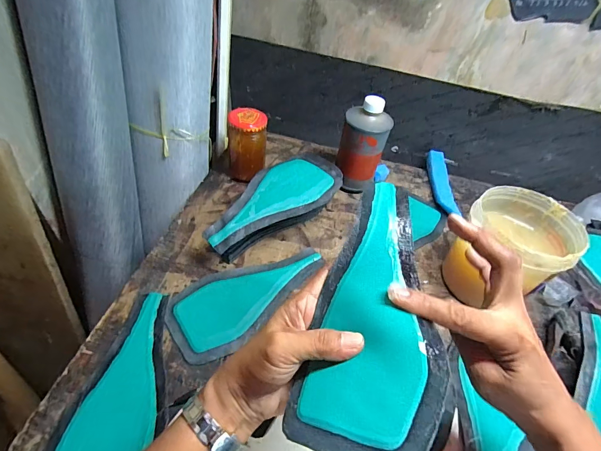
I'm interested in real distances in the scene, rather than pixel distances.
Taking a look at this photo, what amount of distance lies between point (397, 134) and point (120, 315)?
582mm

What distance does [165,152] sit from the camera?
19.90 inches

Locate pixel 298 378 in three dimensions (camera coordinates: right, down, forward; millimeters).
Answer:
(-1, 113, 250)

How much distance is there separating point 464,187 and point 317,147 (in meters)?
0.290

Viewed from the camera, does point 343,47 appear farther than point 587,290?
Yes

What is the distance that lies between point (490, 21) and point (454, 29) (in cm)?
5.1

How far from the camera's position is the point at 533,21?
50.7cm

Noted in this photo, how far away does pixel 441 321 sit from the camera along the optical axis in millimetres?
233

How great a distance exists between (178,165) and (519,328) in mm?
478

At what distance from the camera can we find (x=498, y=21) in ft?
1.702

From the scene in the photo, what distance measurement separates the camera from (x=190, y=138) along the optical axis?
51.0 cm

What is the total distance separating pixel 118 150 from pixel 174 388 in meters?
0.334

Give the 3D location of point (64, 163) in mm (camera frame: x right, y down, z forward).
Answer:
(-328, -86, 469)

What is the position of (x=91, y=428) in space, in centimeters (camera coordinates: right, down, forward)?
(-19.0, 18.4, 30.7)

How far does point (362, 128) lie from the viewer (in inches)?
19.94

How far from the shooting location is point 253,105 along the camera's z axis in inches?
27.91

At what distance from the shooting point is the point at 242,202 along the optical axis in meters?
0.456

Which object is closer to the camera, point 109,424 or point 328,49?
point 109,424

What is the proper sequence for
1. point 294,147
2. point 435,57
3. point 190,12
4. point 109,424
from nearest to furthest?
point 109,424
point 190,12
point 435,57
point 294,147

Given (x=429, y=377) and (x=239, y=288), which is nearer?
(x=429, y=377)

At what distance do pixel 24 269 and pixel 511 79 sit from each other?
0.862 meters

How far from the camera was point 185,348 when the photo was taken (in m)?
0.374

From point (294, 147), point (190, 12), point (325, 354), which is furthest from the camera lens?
point (294, 147)
